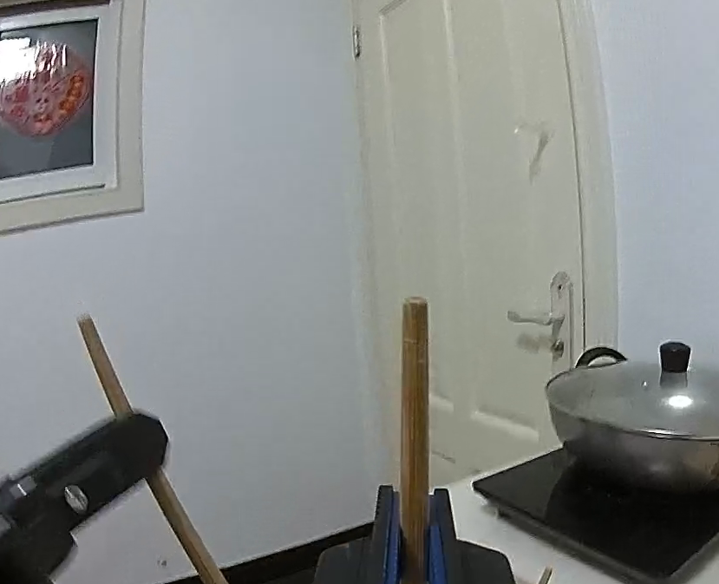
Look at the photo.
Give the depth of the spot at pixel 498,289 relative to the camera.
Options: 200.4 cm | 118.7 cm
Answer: 118.7 cm
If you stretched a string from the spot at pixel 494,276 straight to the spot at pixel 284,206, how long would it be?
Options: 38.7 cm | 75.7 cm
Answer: 75.7 cm
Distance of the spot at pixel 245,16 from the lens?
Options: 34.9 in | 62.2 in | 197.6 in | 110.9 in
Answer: 62.2 in
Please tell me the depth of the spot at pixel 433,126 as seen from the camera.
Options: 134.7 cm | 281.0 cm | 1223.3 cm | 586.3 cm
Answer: 134.7 cm
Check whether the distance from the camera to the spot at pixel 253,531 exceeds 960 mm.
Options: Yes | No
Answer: Yes
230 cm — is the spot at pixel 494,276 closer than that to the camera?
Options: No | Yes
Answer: Yes
